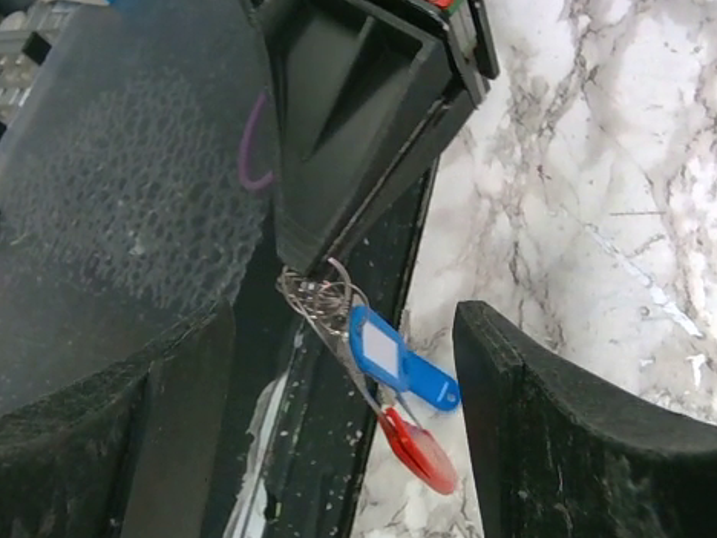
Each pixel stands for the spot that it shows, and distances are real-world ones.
Between the point at (337, 55) and the point at (49, 425), the distance is 14.3 centimetres.
From the lens, the point at (360, 92) is about 18.2 centimetres away.
In camera coordinates, the point at (49, 425) has a depth of 7.6 centimetres.
The estimated depth of the point at (506, 371) from the camera is 9.8 centimetres.
Seen from the camera, the point at (313, 285) lies at a depth of 19.1 centimetres.
The point at (337, 55) sits 18.6 centimetres from the camera.
In the real scene, the point at (360, 92) and the point at (506, 371) are separated by 11.2 centimetres, point to point.
From where the picture was taken, the point at (538, 258) is about 38.6 centimetres away.
